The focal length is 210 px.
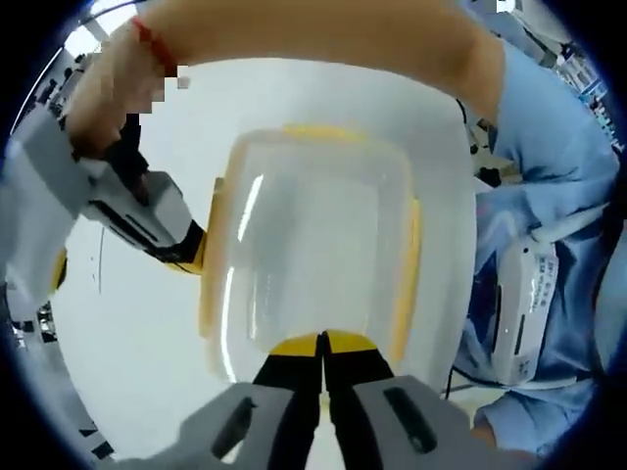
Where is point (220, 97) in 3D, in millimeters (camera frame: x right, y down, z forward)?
(-141, -199, 228)

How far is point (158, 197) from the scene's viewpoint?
2.94 inches

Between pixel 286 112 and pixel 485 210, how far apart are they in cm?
33.9

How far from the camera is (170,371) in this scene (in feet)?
0.609

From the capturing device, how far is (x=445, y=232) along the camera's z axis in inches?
7.96

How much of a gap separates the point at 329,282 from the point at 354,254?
0.037 meters

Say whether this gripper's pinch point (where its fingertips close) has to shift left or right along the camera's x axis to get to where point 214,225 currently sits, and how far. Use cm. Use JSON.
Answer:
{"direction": "left", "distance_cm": 6.7}

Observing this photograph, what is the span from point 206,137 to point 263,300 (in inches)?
8.43

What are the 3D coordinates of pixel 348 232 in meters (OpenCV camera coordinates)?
(0.030, -0.002, 0.203)

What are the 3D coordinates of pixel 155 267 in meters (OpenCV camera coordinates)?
(-0.209, 0.043, 0.202)

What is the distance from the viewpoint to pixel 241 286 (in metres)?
0.199

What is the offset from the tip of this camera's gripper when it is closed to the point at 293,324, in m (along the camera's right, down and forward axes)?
(-0.022, 0.040, 0.070)

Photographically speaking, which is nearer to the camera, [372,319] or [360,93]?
[372,319]

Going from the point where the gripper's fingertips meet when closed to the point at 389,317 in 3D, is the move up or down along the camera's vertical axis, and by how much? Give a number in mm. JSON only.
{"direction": "down", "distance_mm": 36}

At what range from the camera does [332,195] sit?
0.207 metres

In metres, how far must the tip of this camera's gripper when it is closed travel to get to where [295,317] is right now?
0.080

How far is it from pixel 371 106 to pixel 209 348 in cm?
35.6

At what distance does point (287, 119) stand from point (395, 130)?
0.131 meters

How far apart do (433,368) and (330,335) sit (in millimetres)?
198

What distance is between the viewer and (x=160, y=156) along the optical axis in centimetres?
22.0

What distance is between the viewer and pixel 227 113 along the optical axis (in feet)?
0.733

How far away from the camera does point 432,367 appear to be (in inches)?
7.25

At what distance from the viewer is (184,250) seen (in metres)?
0.109
